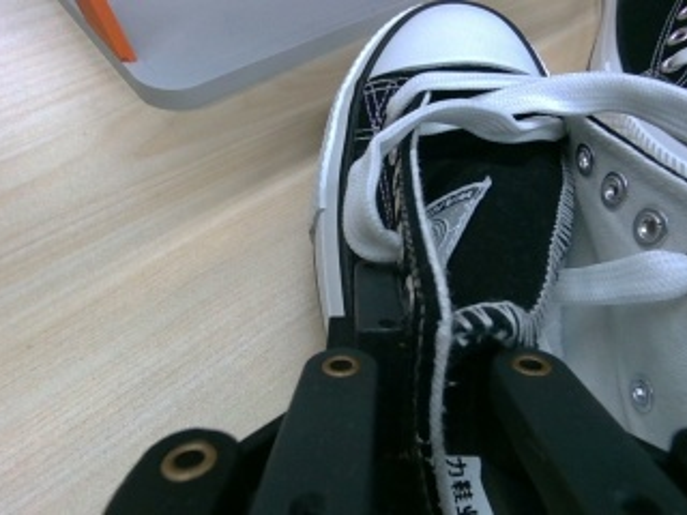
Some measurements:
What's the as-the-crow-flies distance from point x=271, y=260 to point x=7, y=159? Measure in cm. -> Around 12.0 centimetres
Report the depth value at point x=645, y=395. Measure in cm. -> Around 9.2 centimetres
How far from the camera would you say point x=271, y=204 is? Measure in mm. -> Around 203 millimetres
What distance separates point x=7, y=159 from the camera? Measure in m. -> Around 0.202 metres
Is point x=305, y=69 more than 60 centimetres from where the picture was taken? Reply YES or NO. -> NO
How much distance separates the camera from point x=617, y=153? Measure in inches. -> Around 4.1 inches
